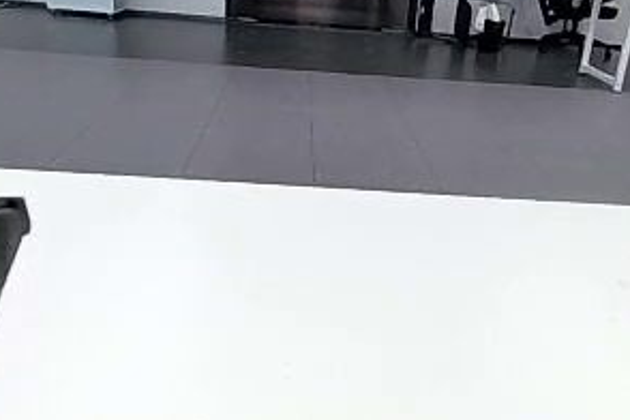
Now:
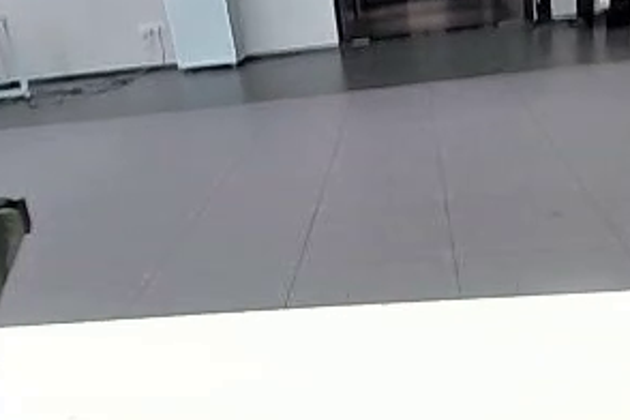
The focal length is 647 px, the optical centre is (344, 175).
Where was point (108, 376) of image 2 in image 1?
hidden
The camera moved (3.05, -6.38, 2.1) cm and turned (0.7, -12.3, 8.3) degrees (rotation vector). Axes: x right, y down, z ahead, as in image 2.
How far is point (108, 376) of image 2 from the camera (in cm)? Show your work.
Same point in image 1: hidden, so can't triangulate
Depth ≈ 37.5 cm
